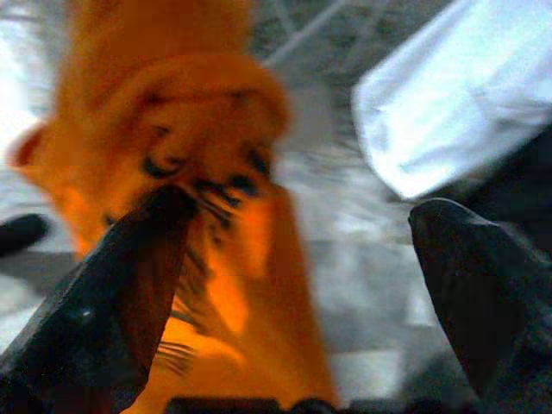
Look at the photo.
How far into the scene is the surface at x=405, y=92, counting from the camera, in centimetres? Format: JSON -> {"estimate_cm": 81.3}
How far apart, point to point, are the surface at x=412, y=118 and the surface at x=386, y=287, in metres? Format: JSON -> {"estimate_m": 0.460}
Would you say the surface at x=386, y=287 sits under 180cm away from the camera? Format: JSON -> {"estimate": true}
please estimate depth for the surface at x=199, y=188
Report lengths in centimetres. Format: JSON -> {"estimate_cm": 9.6}
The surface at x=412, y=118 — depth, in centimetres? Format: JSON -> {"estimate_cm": 84.5}
